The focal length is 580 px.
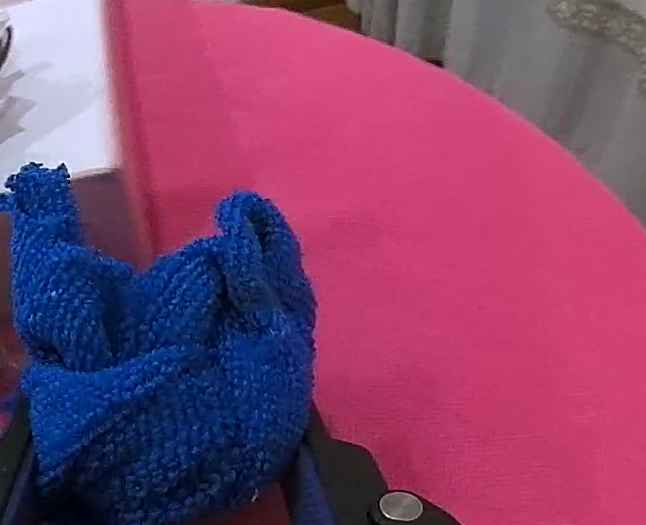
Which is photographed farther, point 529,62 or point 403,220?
point 529,62

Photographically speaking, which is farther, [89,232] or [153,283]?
[89,232]

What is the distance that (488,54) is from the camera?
118.9cm

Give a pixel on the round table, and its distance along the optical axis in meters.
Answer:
(454, 302), 0.162 meters

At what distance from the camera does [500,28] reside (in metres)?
1.120

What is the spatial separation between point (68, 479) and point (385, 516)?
49 mm

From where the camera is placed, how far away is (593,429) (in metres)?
0.140

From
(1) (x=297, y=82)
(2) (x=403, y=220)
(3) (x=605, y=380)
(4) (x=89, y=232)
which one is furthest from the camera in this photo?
(1) (x=297, y=82)

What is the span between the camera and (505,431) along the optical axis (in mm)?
139

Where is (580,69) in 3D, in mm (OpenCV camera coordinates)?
(507, -346, 993)

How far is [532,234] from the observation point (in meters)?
0.179

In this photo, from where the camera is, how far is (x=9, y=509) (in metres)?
0.069

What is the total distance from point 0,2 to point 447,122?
0.248 m

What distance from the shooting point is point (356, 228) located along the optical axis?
0.577 feet

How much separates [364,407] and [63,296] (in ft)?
0.267

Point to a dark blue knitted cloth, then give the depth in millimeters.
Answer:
(170, 378), 88 millimeters

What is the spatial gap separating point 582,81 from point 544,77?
8.1 cm

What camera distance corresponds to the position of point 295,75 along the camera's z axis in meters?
0.225

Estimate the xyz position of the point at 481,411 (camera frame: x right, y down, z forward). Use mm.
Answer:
(42, 37, 142)
